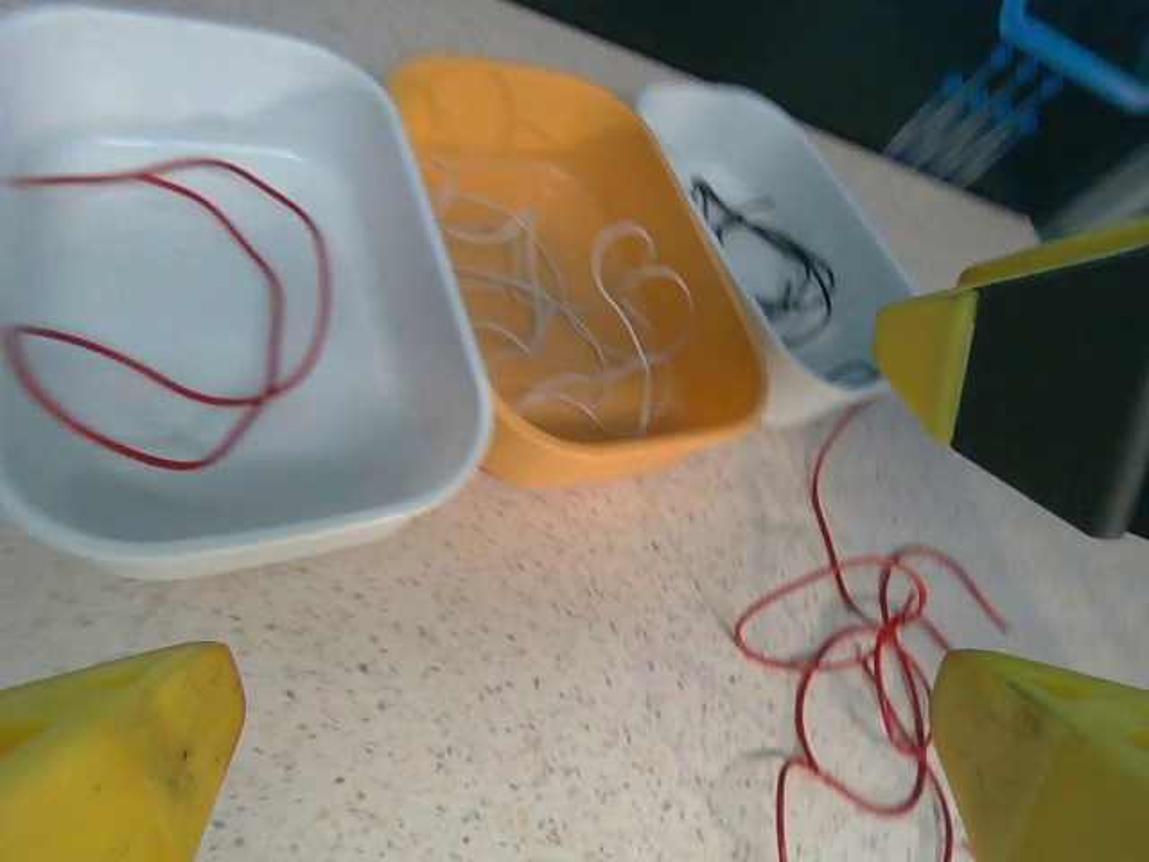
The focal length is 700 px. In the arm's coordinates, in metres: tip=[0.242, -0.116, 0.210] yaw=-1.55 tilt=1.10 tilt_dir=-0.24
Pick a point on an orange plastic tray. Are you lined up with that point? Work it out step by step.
Orange plastic tray: pixel (525, 135)
Spot straight below the gripper: (332, 796)
Offset right in the picture: about 0.042 m
Offset up in the picture: about 0.363 m
Picture right, in the arm's axes = (cos(yaw), sin(yaw)) = (cos(-1.55), sin(-1.55)) = (0.021, -1.000)
Picture up, in the arm's axes = (-sin(yaw), cos(yaw)) = (1.000, 0.021)
Move = offset right * picture right + offset up * picture up = 0.042 * (0.021, -1.000) + 0.363 * (1.000, 0.021) = (0.364, -0.034) m
New position = tip + move = (0.242, -0.116) + (0.364, -0.034) = (0.606, -0.150) m
Distance to move = sqrt(0.364^2 + (-0.034)^2) = 0.366 m
Lined up (within 0.02 m)? 0.366 >= 0.02, so no
